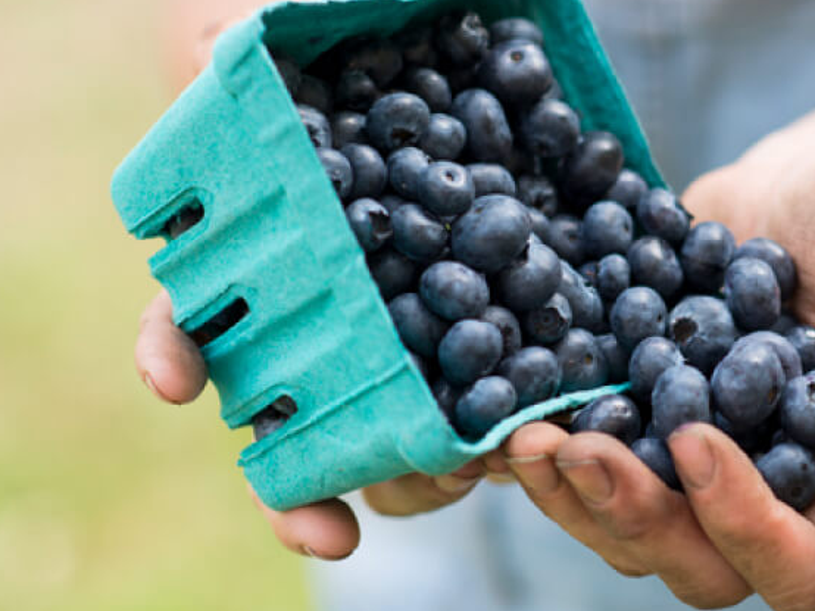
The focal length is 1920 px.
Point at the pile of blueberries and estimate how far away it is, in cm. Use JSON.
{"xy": [558, 256], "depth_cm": 43.6}
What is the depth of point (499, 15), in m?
0.454
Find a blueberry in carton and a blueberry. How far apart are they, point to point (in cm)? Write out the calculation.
Blueberry in carton: at (306, 248), depth ~ 37.7 cm
Blueberry: at (748, 385), depth ~ 39.7 cm
Difference across the image ~ 9.3 cm
Depth difference = 39.7 - 37.7 = 2.0 cm
Total distance = sqrt(difference across the image**2 + depth difference**2) = sqrt(9.3**2 + 2.0**2) = 9.5 cm
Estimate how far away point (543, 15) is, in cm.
45.7
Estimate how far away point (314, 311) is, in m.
0.383
